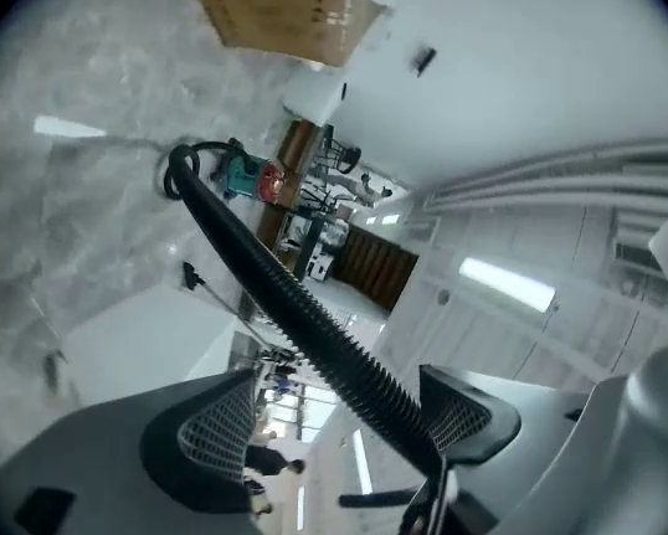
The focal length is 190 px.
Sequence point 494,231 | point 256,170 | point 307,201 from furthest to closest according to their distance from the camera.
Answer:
point 307,201 > point 494,231 > point 256,170

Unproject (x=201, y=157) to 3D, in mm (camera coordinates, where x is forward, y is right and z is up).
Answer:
(938, -808, 684)

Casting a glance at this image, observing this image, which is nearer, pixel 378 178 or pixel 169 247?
pixel 169 247

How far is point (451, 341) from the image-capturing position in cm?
205.9

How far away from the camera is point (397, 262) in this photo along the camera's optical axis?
12.335ft

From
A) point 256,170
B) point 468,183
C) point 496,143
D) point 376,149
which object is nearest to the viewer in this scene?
point 256,170

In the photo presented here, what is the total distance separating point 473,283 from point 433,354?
1.106 meters

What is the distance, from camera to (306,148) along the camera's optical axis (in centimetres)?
242.8

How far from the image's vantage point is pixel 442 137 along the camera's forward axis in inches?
72.71

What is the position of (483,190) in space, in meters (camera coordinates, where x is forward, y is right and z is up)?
(1.991, 1.956, 1.051)

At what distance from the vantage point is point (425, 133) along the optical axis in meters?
1.941

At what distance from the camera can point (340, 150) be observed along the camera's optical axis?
3.125 metres

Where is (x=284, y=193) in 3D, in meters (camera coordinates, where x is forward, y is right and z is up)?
(2.666, -0.727, 1.107)

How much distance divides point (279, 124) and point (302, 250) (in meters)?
1.475

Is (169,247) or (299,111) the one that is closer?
(169,247)

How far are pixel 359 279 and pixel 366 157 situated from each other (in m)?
2.687

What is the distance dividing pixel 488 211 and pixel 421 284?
1.583 meters

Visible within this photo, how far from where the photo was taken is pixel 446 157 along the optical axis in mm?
2200

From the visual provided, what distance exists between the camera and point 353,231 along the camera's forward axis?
4.767 m

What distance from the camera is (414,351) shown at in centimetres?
267.4

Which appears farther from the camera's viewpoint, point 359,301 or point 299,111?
point 359,301

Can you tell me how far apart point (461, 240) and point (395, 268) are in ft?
4.756

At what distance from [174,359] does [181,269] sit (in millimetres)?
821
